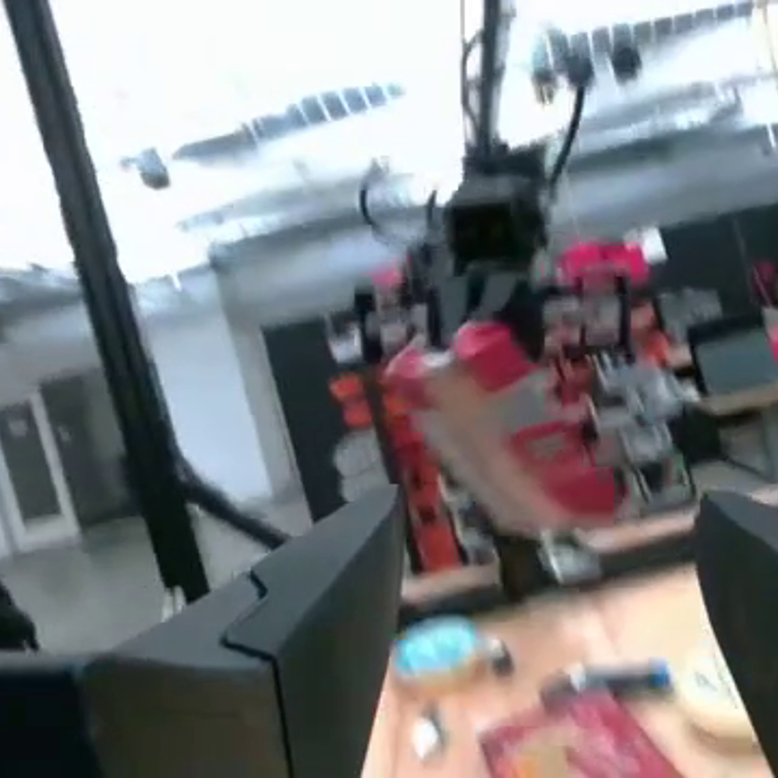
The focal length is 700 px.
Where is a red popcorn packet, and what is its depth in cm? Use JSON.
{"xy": [578, 738], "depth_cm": 46.0}
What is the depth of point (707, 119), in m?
4.811
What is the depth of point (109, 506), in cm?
493.7
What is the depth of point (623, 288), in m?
0.435
